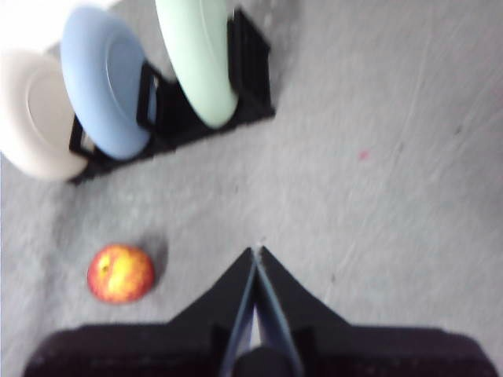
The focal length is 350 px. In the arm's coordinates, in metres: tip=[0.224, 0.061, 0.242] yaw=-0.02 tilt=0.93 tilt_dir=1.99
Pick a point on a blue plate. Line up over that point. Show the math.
Blue plate: pixel (102, 53)
Spot straight below the gripper: (382, 313)
Offset right in the picture ≈ -0.246 m
Offset up in the picture ≈ 0.282 m
Picture right, in the arm's axes = (cos(yaw), sin(yaw)) = (cos(-0.02), sin(-0.02)) = (1.000, -0.020)
Picture up, in the arm's axes = (-sin(yaw), cos(yaw)) = (0.020, 1.000)
Move = offset right × picture right + offset up × picture up = -0.246 × (1.000, -0.020) + 0.282 × (0.020, 1.000) = (-0.240, 0.287) m
Goal = tip + move = (0.224, 0.061) + (-0.240, 0.287) = (-0.016, 0.348) m
Length of the move = √((-0.240)² + 0.287²) = 0.374 m
Lined up to begin with (within 0.02 m)? 0.374 ≥ 0.02, so no
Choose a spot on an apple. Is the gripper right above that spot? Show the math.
Apple: pixel (121, 275)
Spot straight below the gripper: (382, 313)
Offset right in the picture ≈ -0.280 m
Offset up in the picture ≈ 0.048 m
Picture right, in the arm's axes = (cos(yaw), sin(yaw)) = (cos(-0.02), sin(-0.02)) = (1.000, -0.020)
Picture up, in the arm's axes = (-sin(yaw), cos(yaw)) = (0.020, 1.000)
Move = offset right × picture right + offset up × picture up = -0.280 × (1.000, -0.020) + 0.048 × (0.020, 1.000) = (-0.279, 0.054) m
Goal = tip + move = (0.224, 0.061) + (-0.279, 0.054) = (-0.055, 0.115) m
Length of the move = √((-0.279)² + 0.054²) = 0.284 m
Lined up (within 0.02 m)? 0.284 ≥ 0.02, so no
